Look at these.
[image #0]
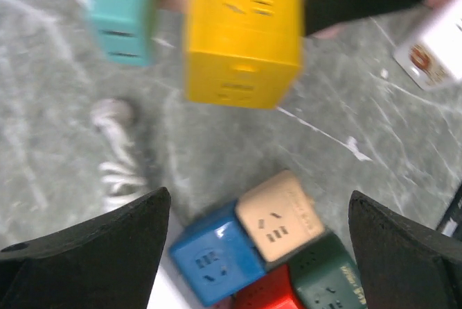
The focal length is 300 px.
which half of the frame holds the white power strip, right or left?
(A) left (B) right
(B)
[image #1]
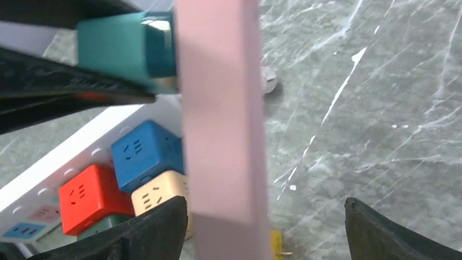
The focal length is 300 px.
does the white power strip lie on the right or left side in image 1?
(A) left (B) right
(A)
